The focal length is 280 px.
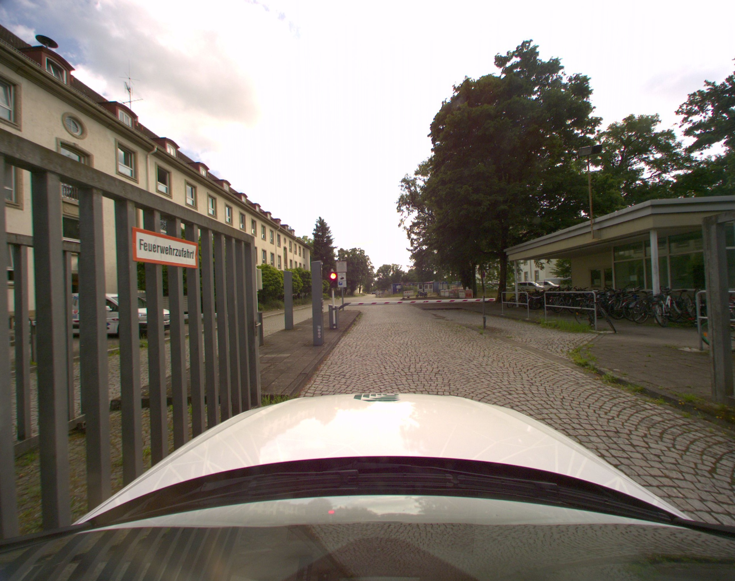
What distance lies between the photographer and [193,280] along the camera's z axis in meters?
2.32

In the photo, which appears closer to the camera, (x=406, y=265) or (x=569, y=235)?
(x=569, y=235)

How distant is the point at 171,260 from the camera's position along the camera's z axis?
2037 mm

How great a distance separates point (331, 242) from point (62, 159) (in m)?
60.9

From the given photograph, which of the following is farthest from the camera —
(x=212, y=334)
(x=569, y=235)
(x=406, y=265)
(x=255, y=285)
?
(x=406, y=265)

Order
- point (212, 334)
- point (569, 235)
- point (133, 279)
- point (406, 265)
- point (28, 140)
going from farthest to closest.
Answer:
point (406, 265) > point (569, 235) > point (212, 334) > point (133, 279) > point (28, 140)

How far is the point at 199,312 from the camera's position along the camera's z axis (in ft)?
7.65

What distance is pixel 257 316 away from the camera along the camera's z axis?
10.7ft

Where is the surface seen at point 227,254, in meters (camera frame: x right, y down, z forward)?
(-1.49, -0.35, 2.82)

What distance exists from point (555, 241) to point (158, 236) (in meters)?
15.4

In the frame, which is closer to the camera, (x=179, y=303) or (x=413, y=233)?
(x=179, y=303)

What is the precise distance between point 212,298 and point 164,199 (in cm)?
92

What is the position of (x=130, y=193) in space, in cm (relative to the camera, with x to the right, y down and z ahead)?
(-150, -58, 169)

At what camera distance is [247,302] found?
3.18 meters

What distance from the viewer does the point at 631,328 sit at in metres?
7.75

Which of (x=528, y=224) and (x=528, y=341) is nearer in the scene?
(x=528, y=341)

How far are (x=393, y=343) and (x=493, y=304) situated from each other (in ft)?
52.8

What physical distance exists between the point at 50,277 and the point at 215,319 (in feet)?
4.21

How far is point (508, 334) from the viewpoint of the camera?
27.7 ft

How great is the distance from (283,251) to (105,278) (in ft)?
156

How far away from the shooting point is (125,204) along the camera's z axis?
1.71 m

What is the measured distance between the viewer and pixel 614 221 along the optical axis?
9777 mm

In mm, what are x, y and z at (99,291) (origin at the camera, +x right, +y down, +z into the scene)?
(-1522, 13, 1531)
